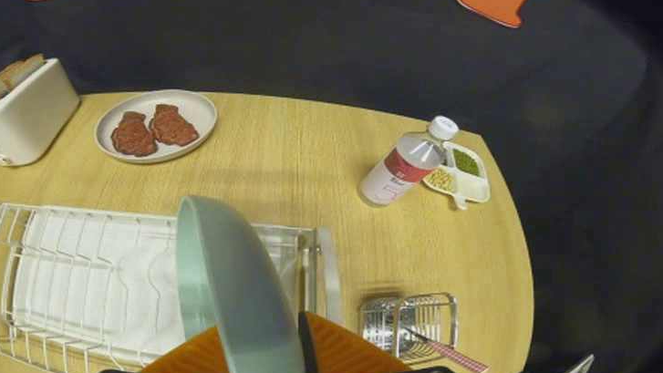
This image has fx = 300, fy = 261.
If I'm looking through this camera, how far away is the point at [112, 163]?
0.354 metres.
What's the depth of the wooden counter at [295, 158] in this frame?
0.448 metres.
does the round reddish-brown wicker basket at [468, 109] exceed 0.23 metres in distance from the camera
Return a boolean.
Can't see any round reddish-brown wicker basket.
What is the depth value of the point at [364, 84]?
0.537 metres.
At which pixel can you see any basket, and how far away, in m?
[409, 322], 0.320 metres
